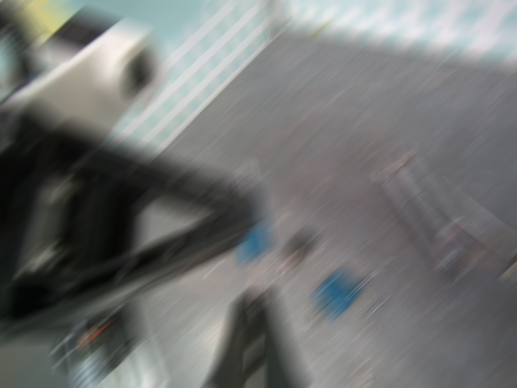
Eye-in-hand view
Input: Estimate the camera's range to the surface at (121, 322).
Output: Around 38.1 centimetres.
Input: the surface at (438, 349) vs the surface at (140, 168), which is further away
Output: The surface at (438, 349).
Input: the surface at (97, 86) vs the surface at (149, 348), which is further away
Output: The surface at (149, 348) lies farther out.
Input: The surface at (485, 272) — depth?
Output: The surface at (485, 272) sits about 25.4 centimetres away.
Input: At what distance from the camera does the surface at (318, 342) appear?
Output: Approximately 28.0 centimetres.
